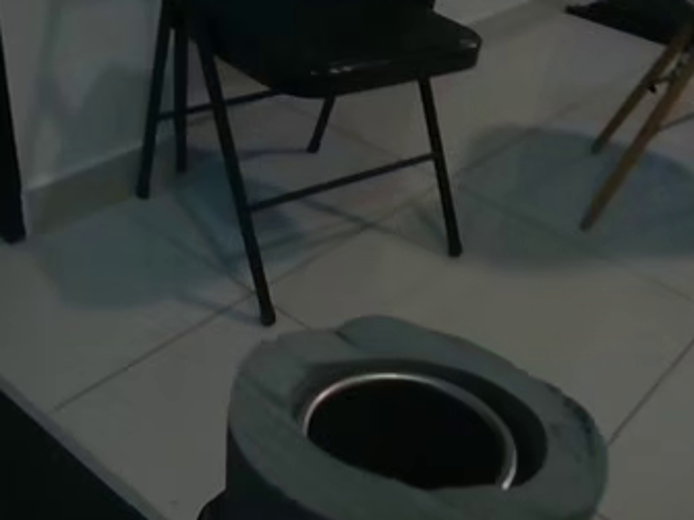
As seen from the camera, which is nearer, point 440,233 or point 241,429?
point 241,429

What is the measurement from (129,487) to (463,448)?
96.0 cm

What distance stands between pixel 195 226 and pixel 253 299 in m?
0.22

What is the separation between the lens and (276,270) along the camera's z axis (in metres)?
1.36

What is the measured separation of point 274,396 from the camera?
0.224ft

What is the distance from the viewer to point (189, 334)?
3.949 ft

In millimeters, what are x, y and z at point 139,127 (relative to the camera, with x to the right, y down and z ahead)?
(-362, -229, 1448)

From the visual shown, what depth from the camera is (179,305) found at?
4.117 ft

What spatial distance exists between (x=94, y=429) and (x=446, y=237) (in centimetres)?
70.2

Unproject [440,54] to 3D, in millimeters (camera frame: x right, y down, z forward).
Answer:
(122, -278, 1191)

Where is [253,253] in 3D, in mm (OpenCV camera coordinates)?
(-139, -9, 1219)

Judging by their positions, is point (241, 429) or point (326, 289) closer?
point (241, 429)

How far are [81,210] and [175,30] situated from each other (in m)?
0.35

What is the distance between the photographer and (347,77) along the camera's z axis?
43.44 inches

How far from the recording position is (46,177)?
1.33m

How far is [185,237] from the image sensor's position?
4.624ft

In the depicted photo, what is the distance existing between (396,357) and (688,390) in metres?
1.28

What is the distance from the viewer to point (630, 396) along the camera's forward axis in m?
1.22

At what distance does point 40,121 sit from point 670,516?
1.04m

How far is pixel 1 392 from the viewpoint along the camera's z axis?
105.5cm
